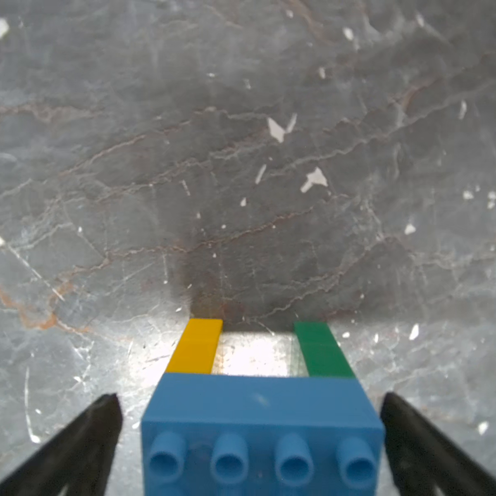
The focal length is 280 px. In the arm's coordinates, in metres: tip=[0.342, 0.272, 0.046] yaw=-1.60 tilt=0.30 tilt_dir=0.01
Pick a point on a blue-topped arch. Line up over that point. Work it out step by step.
Blue-topped arch: at (259, 412)
Where the gripper would land: (256, 406)
Error right in the image ≈ 0.002 m
Error up in the image ≈ 0.013 m, after correcting for the viewing angle (in raw pixels, the point is below the landing spot)
Image right, in the arm's axes = (cos(yaw), sin(yaw)) = (cos(-1.60), sin(-1.60)) = (-0.029, -1.000)
Image up, in the arm's axes = (-sin(yaw), cos(yaw)) = (1.000, -0.029)
Move = error right × image right + error up × image up = 0.002 × (-0.029, -1.000) + 0.013 × (1.000, -0.029) = (0.013, -0.002) m
Goal = tip + move = (0.342, 0.272) + (0.013, -0.002) = (0.355, 0.270) m
Length of the move = √(0.013² + (-0.002)²) = 0.013 m
Lined up before moving (within 0.02 m)? 0.013 < 0.02, so yes
